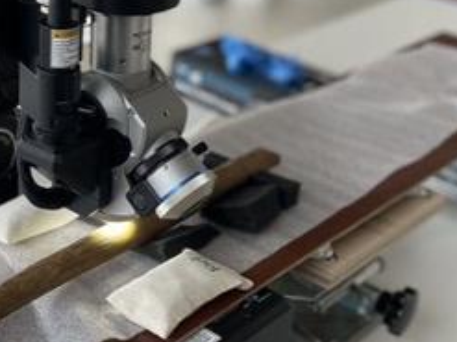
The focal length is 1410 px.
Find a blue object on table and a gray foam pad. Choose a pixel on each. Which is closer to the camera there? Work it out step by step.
Blue object on table: at (261, 63), depth ≈ 147.8 cm
Gray foam pad: at (80, 311), depth ≈ 94.7 cm
Depths: 94.7 < 147.8
Answer: gray foam pad
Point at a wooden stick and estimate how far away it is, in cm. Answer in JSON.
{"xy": [65, 267], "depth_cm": 97.1}
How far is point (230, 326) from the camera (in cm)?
94.2
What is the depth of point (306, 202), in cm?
109.2
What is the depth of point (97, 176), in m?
0.933
